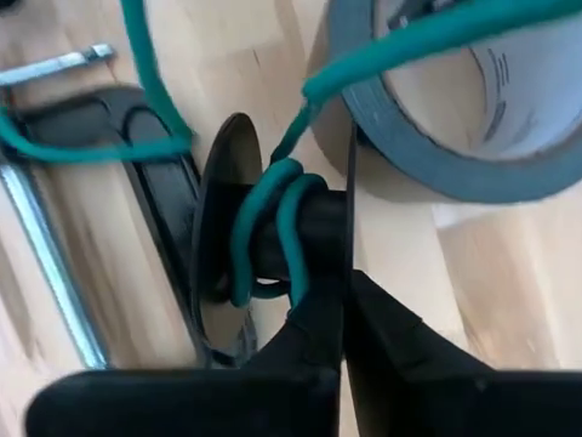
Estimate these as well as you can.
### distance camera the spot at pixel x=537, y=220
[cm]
19.6

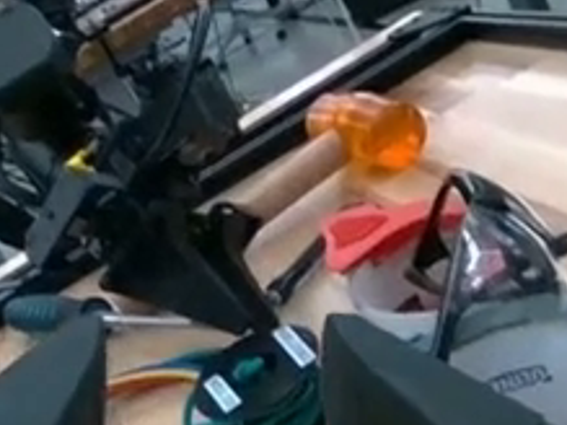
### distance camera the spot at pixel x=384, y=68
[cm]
78.6

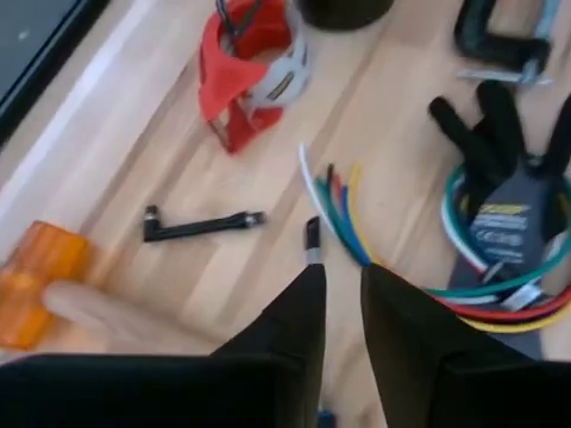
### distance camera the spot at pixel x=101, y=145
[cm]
39.1

